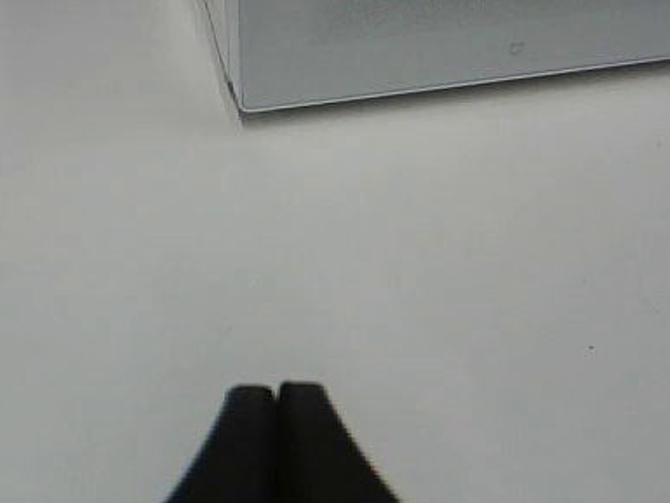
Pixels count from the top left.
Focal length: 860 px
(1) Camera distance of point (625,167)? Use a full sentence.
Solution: The z-distance from the camera to point (625,167) is 50.9 centimetres.
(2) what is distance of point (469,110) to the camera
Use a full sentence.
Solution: The estimated depth of point (469,110) from the camera is 53.6 centimetres.
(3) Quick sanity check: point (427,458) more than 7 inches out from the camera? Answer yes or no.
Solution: Yes.
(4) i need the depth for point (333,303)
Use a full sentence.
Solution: The z-distance from the camera to point (333,303) is 43.6 centimetres.
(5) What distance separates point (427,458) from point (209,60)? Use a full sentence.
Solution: The segment joining point (427,458) and point (209,60) has a length of 30.6 centimetres.
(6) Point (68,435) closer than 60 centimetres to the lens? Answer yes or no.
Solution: Yes.
